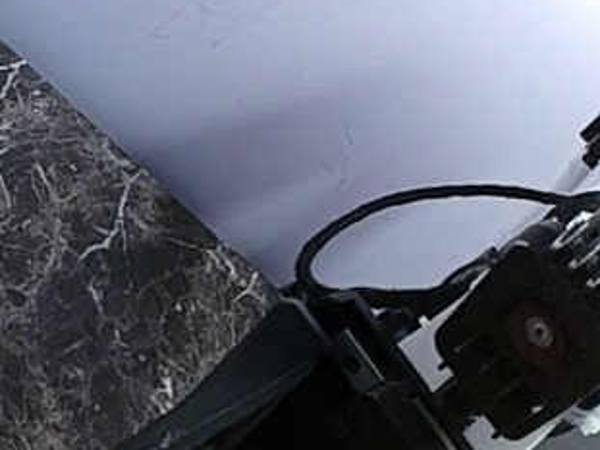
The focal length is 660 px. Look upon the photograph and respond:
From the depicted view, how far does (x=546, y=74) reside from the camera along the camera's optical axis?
0.690 m

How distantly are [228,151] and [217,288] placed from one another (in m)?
0.183

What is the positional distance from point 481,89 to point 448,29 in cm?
7.5

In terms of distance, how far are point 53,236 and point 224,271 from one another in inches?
8.45

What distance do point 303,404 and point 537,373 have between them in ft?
0.262

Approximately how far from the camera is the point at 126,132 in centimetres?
75.6

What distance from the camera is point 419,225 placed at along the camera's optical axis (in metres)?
0.767

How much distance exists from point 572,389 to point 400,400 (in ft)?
0.196

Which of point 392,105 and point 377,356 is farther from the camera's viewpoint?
point 392,105

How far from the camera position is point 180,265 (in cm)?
62.0

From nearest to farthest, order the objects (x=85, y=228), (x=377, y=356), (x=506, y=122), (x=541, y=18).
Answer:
1. (x=377, y=356)
2. (x=85, y=228)
3. (x=541, y=18)
4. (x=506, y=122)

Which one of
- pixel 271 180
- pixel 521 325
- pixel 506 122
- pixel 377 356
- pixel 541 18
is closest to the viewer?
pixel 521 325

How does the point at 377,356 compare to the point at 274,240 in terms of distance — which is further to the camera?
the point at 274,240

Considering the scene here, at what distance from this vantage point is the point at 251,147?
0.750 meters

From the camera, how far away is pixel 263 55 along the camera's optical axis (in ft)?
2.322

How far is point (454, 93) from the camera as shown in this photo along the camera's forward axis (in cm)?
70.8

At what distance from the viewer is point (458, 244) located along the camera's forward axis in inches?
30.33

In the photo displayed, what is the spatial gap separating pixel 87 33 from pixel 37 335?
0.422 meters

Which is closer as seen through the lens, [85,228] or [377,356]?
[377,356]

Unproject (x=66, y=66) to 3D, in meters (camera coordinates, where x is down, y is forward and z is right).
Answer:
(-0.187, 0.728, -0.271)

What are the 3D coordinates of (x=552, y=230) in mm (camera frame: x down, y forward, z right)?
(2, 130, 52)

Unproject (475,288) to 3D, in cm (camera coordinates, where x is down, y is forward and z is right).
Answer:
(1.4, 14.7, 4.0)

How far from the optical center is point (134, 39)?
711mm
